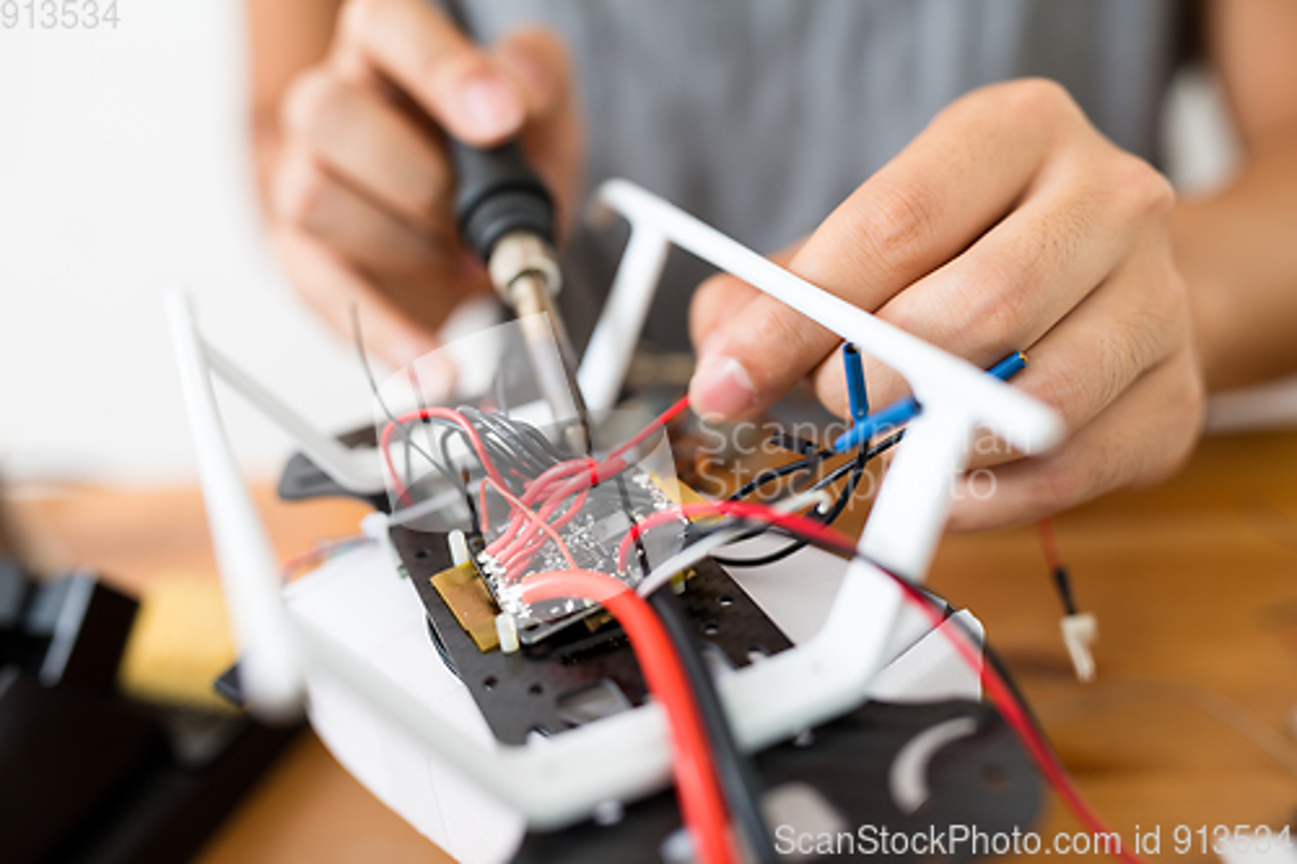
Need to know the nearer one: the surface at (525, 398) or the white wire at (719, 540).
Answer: In this photo, of the surface at (525, 398) and the white wire at (719, 540), the one closer to the camera is the white wire at (719, 540).
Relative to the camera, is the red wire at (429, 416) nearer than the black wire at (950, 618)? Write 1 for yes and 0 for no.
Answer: 0
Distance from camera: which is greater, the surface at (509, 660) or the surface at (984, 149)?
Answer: For the surface at (509, 660) versus the surface at (984, 149), the deeper object is the surface at (984, 149).
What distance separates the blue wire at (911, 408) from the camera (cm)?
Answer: The depth of the blue wire at (911, 408) is 18.0 cm.
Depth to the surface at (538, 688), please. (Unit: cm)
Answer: The surface at (538, 688) has a depth from the camera of 18.5 cm.
